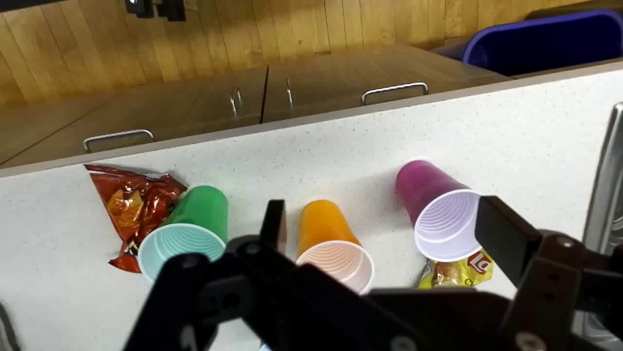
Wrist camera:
- would the purple cup at (429, 198) be more than 20 centimeters across
Return a boolean.
= False
- So how far away from us is the green cup at (191, 239) in this picture in centimeters? Round it.
= 40
- What's the depth of the orange cup at (336, 239) in this frame in centimeters? Round it.
= 37
- How long is the purple cup at (429, 198) in centimeters? Round it.
= 12
- Range to the purple cup at (429, 198) in centimeters? Round it.
= 37
